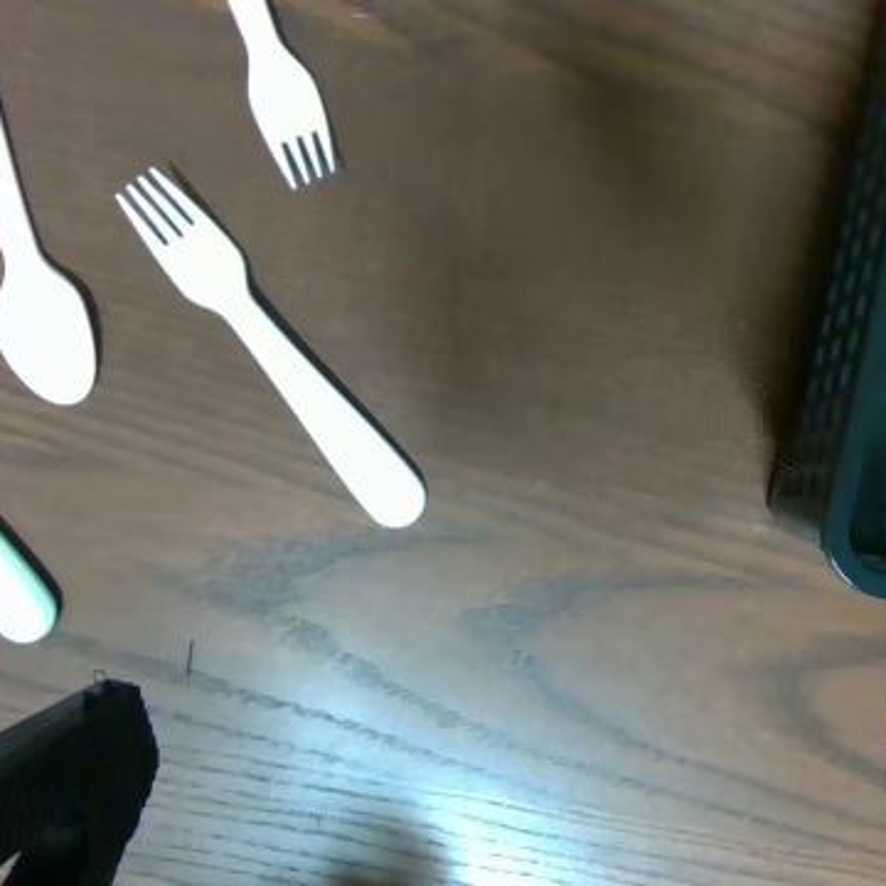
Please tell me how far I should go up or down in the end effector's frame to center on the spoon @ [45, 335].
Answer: 2.2 centimetres down
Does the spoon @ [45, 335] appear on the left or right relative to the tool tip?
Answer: left
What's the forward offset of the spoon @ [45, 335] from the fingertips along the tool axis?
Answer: 21.2 centimetres
